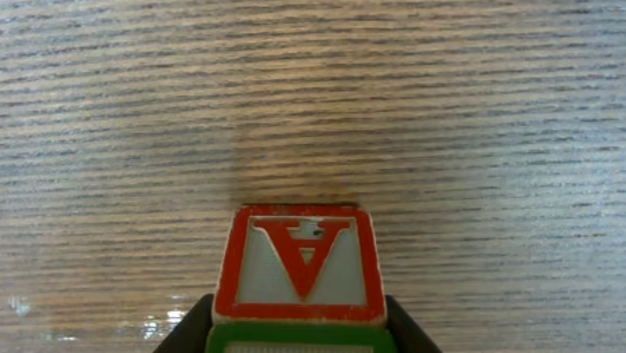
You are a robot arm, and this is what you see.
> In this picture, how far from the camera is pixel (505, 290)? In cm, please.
roughly 11.9 centimeters
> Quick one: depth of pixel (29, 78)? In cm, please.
roughly 8.4 centimeters
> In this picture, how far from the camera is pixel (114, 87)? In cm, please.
roughly 8.6 centimeters
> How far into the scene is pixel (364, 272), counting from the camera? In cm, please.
roughly 8.4 centimeters
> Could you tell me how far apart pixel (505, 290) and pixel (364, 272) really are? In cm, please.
roughly 5.5 centimeters
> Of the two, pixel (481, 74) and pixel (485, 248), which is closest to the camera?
pixel (481, 74)
